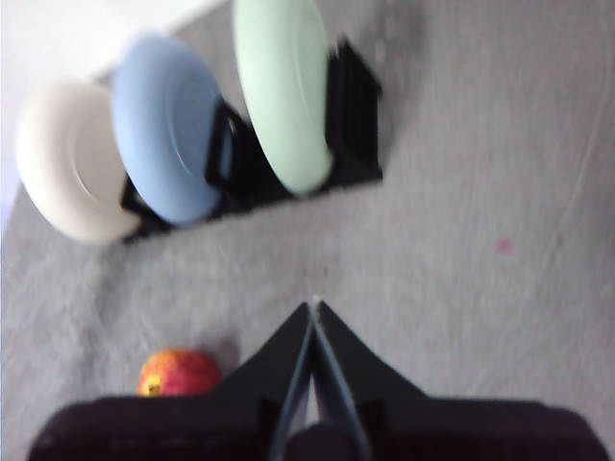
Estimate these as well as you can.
the blue plate max extent: 171 millimetres.
depth at the blue plate: 398 millimetres.
